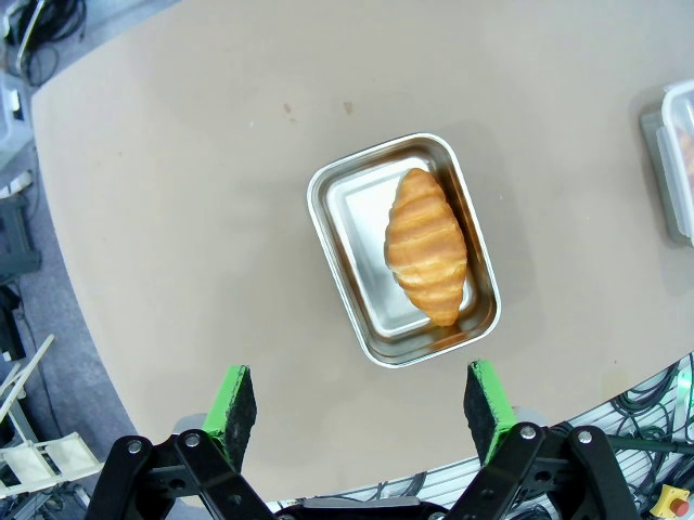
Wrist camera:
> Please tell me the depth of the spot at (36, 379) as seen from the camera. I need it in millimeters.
1351
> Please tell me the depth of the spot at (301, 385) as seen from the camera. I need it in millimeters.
403
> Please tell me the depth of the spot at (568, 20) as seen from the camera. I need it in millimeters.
316
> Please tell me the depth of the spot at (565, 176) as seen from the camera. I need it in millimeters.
350
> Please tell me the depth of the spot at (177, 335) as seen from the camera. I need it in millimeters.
400
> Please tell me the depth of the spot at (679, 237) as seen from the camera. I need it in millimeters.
343
